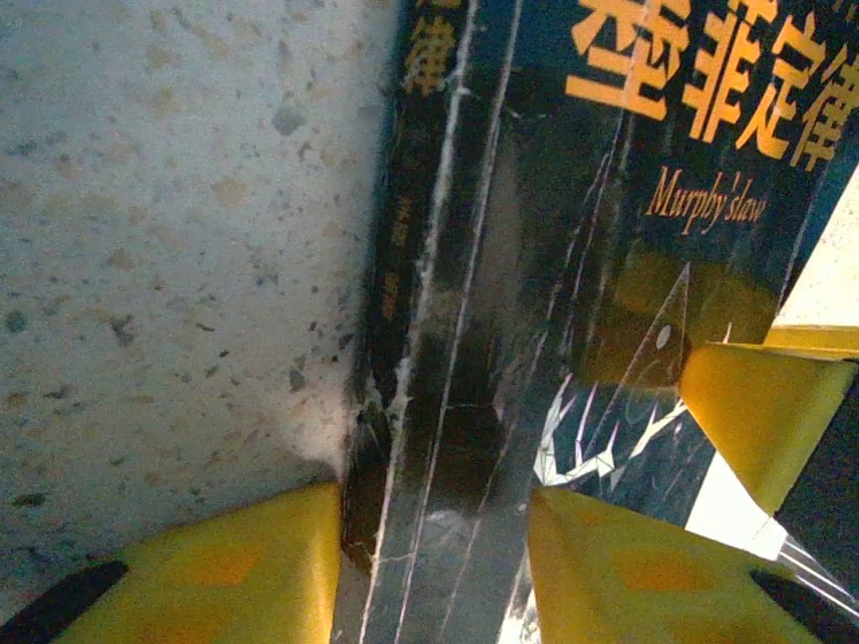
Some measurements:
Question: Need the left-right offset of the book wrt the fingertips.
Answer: 1.1 in to the right

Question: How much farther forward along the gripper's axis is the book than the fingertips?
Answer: approx. 0.8 in

